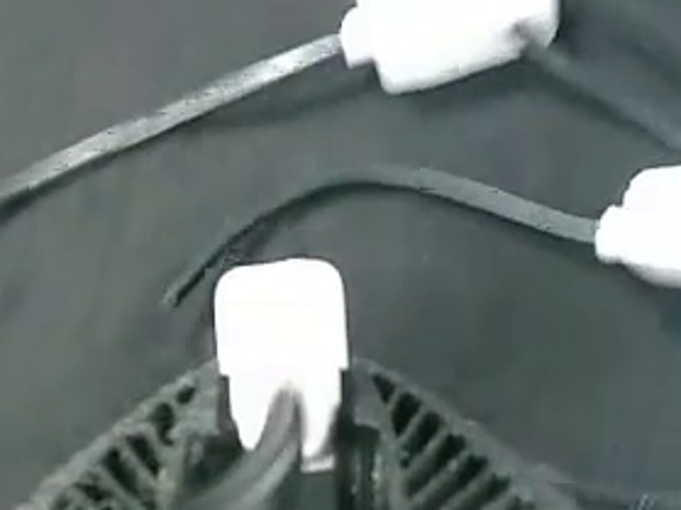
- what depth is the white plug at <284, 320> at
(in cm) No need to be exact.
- Maybe 14 cm.
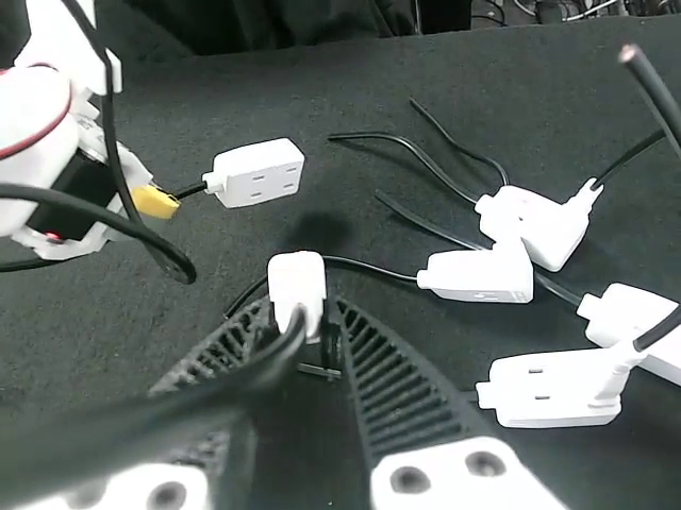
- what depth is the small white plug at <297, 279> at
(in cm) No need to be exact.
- Maybe 14 cm.
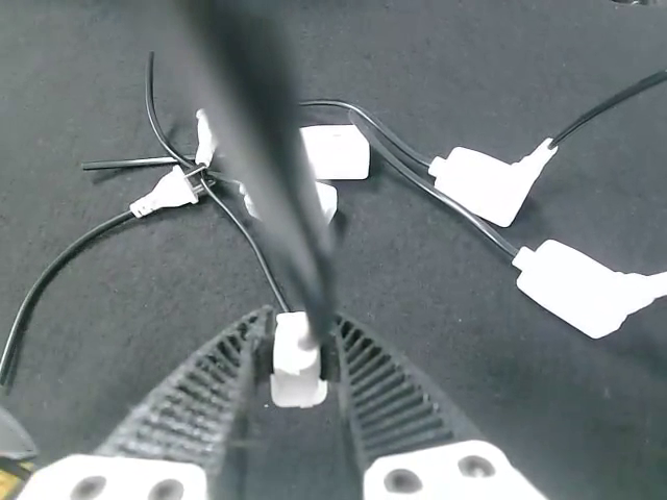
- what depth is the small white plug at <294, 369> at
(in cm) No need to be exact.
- Maybe 12 cm.
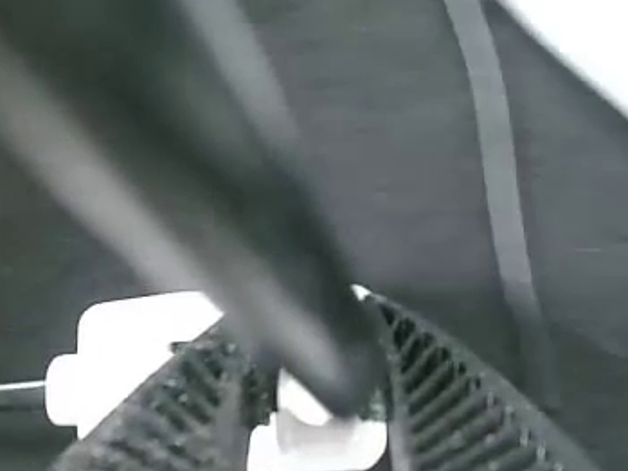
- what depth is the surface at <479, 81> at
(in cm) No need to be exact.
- Maybe 16 cm.
